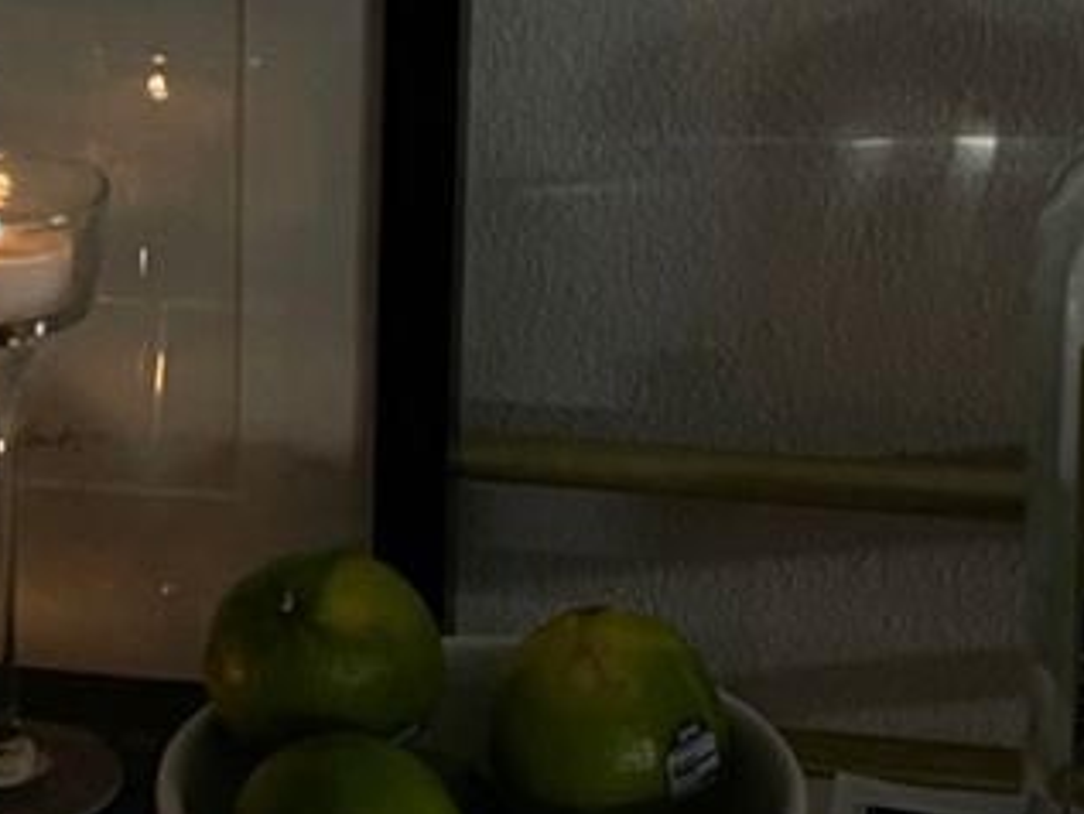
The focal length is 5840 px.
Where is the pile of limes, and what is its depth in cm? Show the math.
Position in the image: (439, 808)
Endpoints: (206, 692), (706, 808)
Size in pixels = sqrt((706 - 206)^2 + (808 - 692)^2) = 513 px
Real size ≈ 11.8 cm
Depth = focal length * real size / size in pixels = 5840 * 11.8 / 513 = 134.3 cm
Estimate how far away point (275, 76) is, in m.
1.460
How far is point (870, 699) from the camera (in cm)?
152.6
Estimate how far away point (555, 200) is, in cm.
148.6
